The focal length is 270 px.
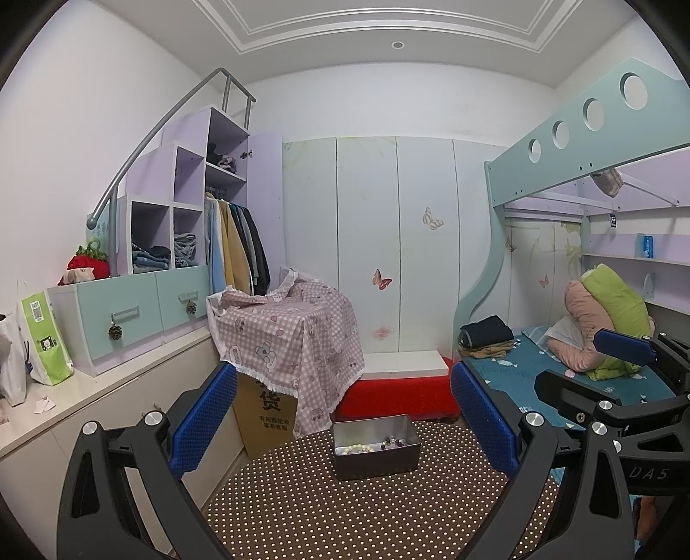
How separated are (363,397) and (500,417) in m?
1.51

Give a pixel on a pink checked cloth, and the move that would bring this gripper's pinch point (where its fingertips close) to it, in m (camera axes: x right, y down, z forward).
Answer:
[293,336], offset (-0.199, 0.152, 0.875)

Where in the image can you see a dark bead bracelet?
(393,443)

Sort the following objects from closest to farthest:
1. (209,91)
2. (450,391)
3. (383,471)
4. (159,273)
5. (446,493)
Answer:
(446,493) < (383,471) < (159,273) < (450,391) < (209,91)

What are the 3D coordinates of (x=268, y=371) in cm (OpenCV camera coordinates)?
(-31.4, 34.1, 101.9)

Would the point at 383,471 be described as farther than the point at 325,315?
No

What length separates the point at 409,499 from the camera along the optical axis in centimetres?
31.3

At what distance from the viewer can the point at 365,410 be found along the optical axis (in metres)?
1.47

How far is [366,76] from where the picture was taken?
60.53 inches

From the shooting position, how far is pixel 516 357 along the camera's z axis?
132.9cm

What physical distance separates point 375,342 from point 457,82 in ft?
6.88

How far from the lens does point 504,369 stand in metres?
1.23

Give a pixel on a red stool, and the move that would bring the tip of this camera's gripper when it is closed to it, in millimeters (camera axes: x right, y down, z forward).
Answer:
(397, 399), offset (302, 612, 1313)

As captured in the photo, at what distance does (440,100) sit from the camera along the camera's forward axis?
4.967ft

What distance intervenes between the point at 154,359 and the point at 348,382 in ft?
3.29

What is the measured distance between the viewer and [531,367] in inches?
46.54

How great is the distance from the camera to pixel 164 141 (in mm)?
1142

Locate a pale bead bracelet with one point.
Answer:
(358,448)

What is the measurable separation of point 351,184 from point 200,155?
0.96 meters

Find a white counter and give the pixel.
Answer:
(86, 401)

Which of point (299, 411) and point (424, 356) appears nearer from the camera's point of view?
point (299, 411)

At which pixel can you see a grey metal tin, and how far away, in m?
(376, 461), 0.367 m

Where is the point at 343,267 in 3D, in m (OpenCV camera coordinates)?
(-0.011, -0.136, 1.743)
